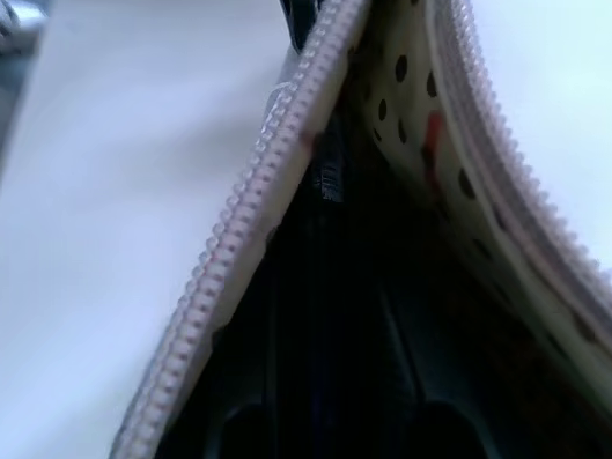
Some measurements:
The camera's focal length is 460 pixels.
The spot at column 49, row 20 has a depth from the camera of 0.19m.
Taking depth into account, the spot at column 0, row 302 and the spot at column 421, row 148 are 0.15m apart.
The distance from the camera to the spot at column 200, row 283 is 0.05m.
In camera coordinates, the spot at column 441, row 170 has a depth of 0.06m.
